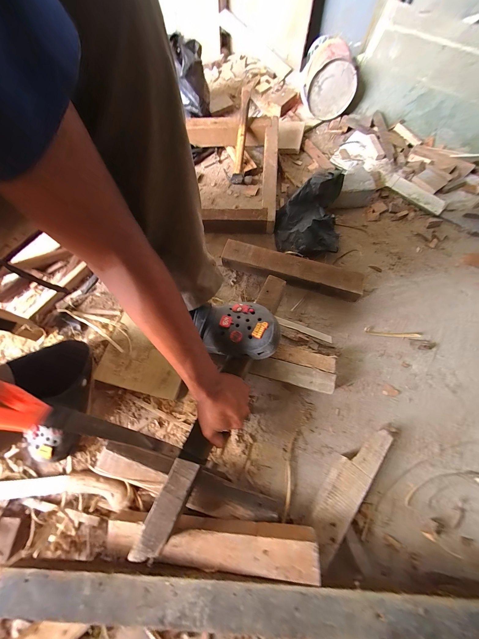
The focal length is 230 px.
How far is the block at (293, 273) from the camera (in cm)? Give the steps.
Endpoints: (222, 251), (363, 289)
Actual span ≈ 39.3 cm
Span in the image = √((363 − 222)² + (289 − 251)²) = 146 px
Depth = focal length × actual span / span in the image = 230 × 39.3 / 146 = 61.9 cm
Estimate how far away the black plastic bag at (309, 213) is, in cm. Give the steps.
Endpoints: (316, 172), (315, 256)
Actual span ≈ 23.0 cm
Span in the image = √((316 − 315)² + (256 − 172)²) = 84 px
Depth = focal length × actual span / span in the image = 230 × 23.0 / 84 = 63.0 cm
